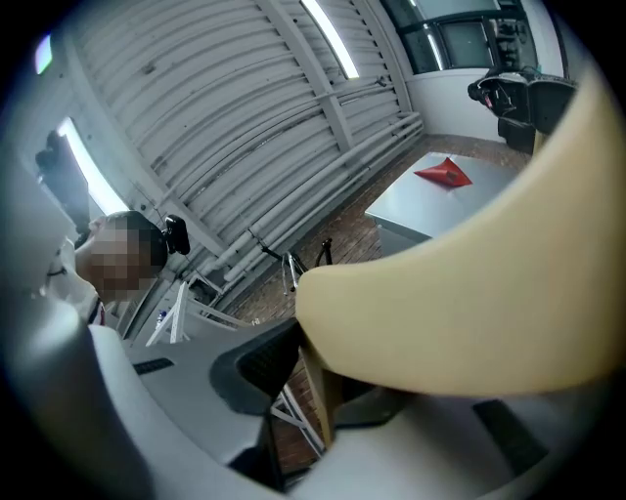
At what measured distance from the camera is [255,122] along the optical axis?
1211 millimetres

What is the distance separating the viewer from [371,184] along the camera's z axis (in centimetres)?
171.1

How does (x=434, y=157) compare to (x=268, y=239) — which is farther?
(x=268, y=239)

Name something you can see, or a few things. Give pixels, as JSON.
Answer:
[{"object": "ceiling", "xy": [225, 107]}, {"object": "red tag", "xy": [445, 174]}, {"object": "hanger", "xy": [469, 312]}]

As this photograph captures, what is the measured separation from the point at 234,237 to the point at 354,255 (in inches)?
53.12

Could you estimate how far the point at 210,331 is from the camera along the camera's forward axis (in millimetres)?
694

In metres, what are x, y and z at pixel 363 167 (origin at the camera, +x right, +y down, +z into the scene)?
(0.622, -1.006, 1.686)

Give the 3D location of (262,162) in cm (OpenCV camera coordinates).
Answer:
(-56.3, -92.3, 144.0)

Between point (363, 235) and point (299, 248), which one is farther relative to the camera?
point (299, 248)

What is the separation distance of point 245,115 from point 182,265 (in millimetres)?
1772

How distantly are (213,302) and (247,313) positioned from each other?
43.8 cm

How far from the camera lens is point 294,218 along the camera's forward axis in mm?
1430

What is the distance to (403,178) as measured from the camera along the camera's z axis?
1.484 ft

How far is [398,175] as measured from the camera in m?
1.581

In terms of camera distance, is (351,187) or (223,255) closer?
(223,255)

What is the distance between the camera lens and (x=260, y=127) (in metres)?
1.248

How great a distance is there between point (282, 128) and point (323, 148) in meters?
0.591

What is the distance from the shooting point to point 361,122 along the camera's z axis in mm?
1800
